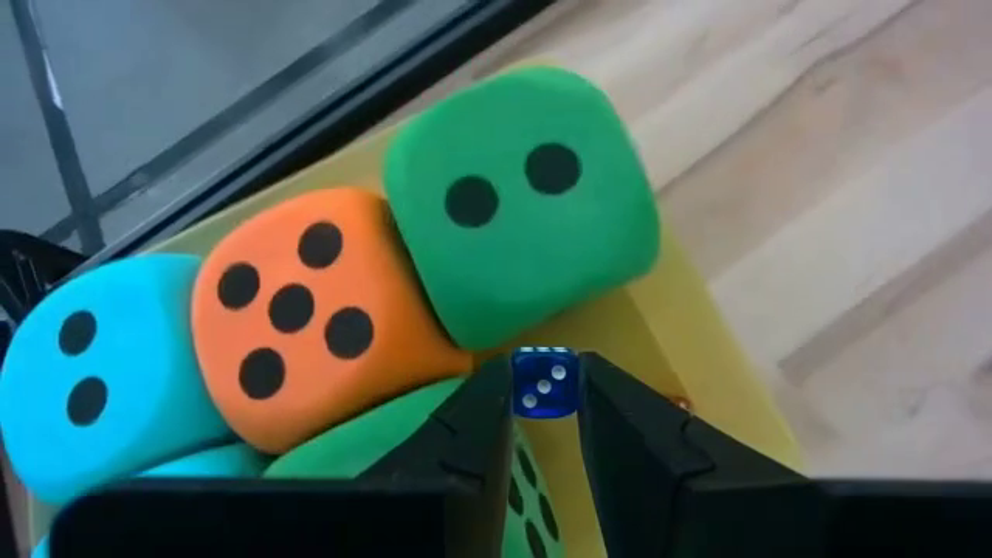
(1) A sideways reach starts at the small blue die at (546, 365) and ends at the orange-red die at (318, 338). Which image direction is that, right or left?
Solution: left
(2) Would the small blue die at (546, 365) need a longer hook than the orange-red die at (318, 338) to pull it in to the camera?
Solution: no
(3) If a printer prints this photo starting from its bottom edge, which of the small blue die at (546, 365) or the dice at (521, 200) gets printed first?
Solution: the small blue die
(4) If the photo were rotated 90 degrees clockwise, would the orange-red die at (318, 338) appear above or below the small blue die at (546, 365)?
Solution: above
